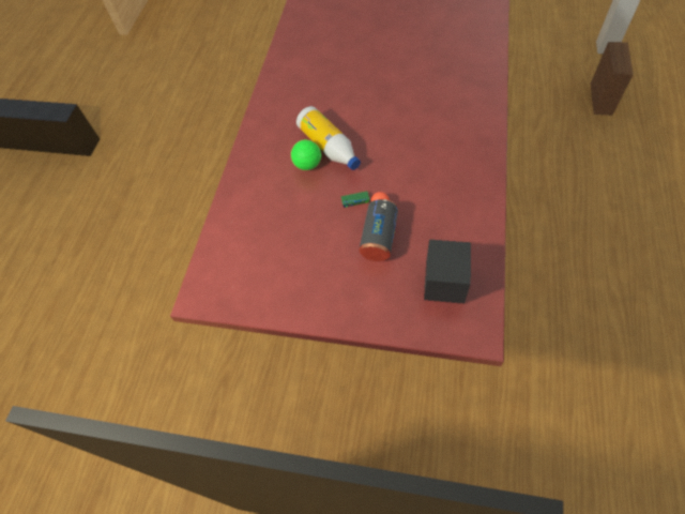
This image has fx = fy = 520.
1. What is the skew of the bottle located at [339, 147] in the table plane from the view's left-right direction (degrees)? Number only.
54
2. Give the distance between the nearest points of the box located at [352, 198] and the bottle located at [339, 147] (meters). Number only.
0.06
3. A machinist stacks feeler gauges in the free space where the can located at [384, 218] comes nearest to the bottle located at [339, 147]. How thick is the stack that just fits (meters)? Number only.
0.12
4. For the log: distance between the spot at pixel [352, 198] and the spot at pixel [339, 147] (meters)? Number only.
0.13
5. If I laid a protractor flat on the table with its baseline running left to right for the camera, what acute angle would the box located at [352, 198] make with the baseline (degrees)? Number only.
12
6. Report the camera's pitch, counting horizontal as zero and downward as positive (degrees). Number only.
59
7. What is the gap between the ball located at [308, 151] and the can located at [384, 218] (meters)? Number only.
0.18
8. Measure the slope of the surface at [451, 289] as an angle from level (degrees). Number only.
90
